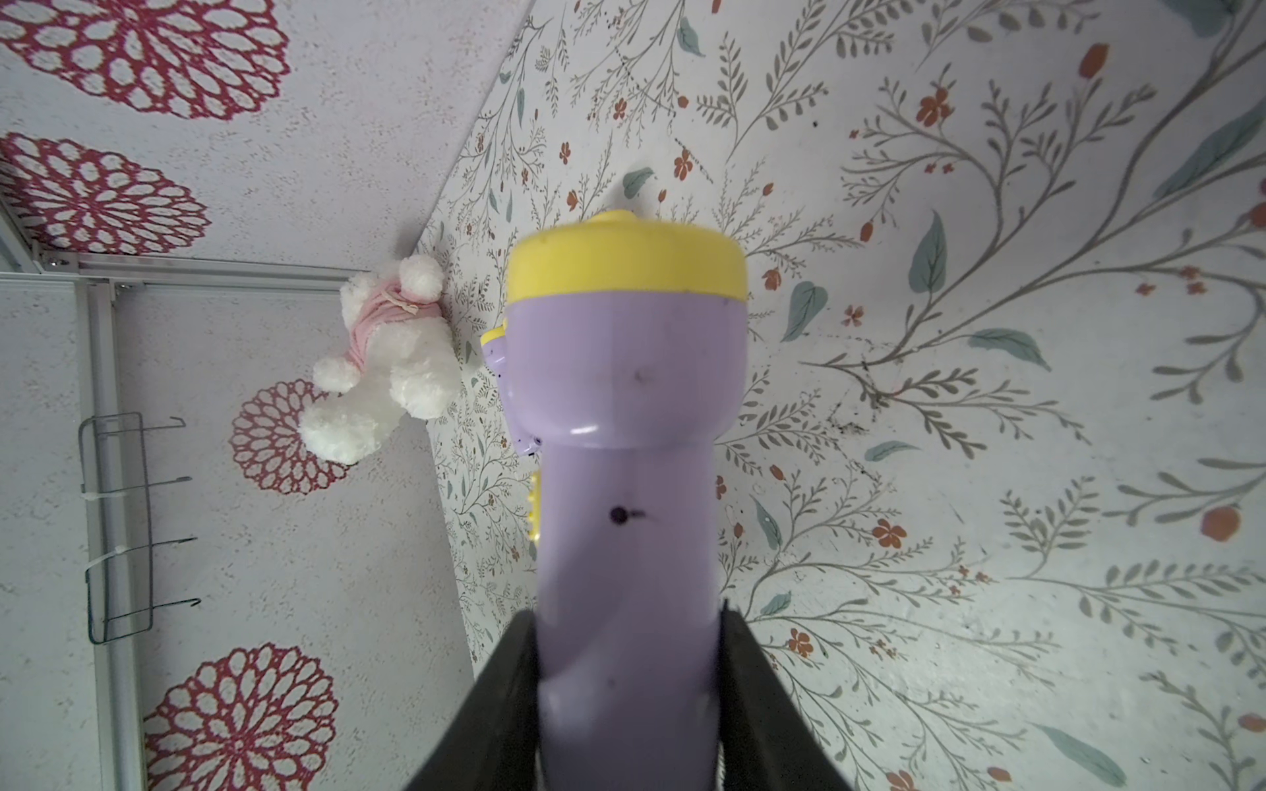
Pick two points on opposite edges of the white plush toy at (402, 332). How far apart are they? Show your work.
Physical size ≈ 25.2 cm
Edge pixels: (358, 460), (429, 256)
Size in pixels = √((429 − 358)² + (460 − 256)²) = 216 px
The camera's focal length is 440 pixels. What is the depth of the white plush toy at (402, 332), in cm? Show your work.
Distance from the camera = focal length × physical size ÷ size in pixels = 440 × 25.2 ÷ 216 = 51.3 cm
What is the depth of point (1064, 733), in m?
0.178
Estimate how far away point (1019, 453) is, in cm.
18.1
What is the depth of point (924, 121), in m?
0.195
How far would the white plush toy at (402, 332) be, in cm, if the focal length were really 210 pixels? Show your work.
Distance from the camera = focal length × physical size ÷ size in pixels = 210 × 25.2 ÷ 216 = 24.5 cm
